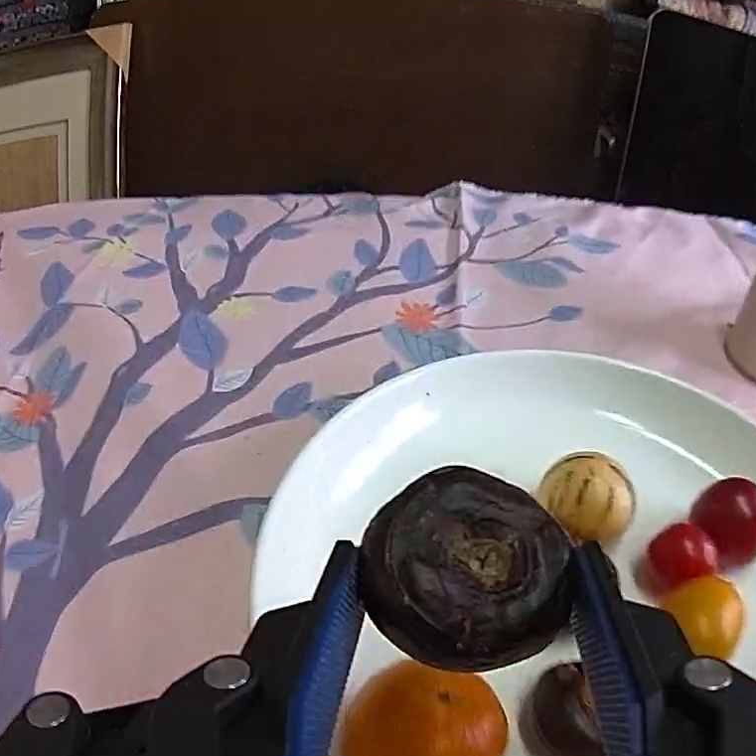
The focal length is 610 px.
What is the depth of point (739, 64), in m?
0.85
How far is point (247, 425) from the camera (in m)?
0.28
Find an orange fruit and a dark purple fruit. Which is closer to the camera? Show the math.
Orange fruit: at (708, 607), depth: about 19.4 cm
Dark purple fruit: at (465, 580), depth: about 10.7 cm
Compare the depths: 10.7 < 19.4
Closer: dark purple fruit
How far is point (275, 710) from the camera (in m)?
0.07
